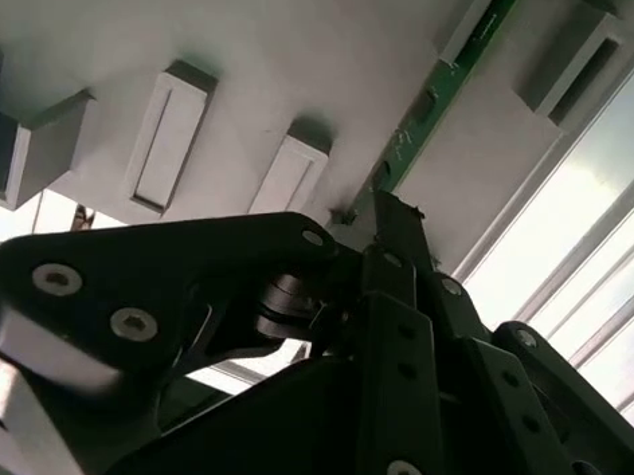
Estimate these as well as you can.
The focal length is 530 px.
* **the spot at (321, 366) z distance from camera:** 8.8 cm
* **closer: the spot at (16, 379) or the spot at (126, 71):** the spot at (16, 379)
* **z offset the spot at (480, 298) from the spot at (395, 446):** 17.5 cm
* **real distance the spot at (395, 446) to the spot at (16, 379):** 5.1 cm
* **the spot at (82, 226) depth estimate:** 24.7 cm
